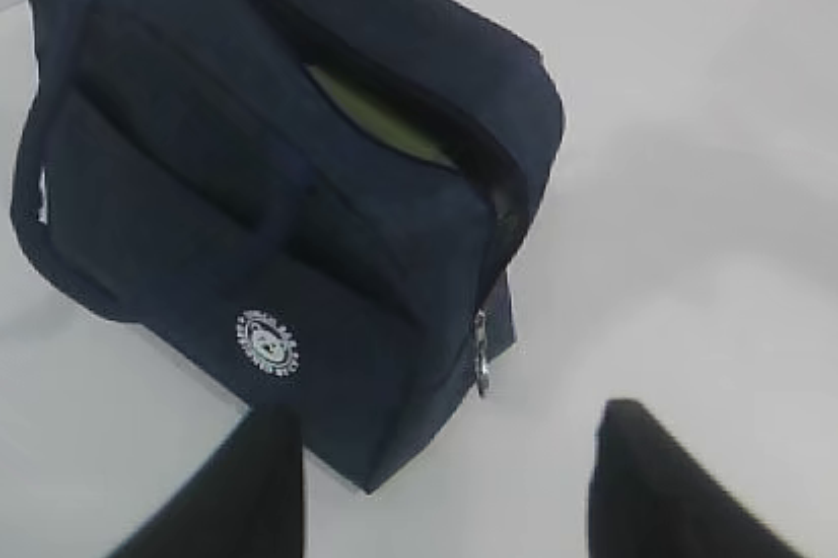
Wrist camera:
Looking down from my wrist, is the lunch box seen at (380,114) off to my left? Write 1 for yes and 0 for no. 1
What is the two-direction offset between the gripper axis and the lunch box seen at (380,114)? left 0.9 in; down 1.3 in
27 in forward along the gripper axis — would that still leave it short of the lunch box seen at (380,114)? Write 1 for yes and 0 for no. 0
